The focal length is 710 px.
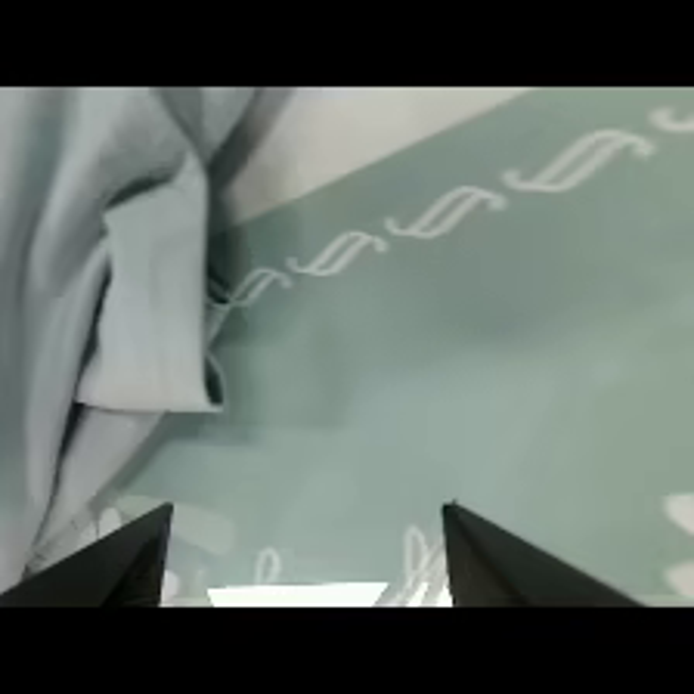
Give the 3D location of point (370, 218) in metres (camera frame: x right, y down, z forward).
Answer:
(0.020, -0.049, 0.208)

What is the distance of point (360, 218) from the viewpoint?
0.210 meters

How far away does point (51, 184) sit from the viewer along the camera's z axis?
27.2 cm

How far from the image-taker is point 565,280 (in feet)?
0.610

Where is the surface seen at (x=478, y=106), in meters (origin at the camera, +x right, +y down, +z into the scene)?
(0.045, -0.071, 0.181)

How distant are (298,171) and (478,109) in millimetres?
59

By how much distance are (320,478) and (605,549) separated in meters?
0.097

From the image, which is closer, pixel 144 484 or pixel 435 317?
pixel 435 317

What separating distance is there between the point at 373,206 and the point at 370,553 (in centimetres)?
12.4

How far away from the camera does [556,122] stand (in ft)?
0.569

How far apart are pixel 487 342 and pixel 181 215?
4.33 inches

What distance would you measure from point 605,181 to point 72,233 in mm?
194

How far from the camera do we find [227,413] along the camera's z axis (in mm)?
269

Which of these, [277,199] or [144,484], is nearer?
[277,199]

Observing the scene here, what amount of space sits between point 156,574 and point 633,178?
151 millimetres

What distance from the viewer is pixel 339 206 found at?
212 millimetres

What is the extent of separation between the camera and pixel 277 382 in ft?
0.821

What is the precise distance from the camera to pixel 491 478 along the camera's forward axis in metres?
0.220

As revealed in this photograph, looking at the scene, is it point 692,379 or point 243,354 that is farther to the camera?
point 243,354

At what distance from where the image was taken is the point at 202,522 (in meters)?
0.301

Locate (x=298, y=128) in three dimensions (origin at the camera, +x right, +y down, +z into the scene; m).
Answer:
(-0.001, -0.076, 0.210)
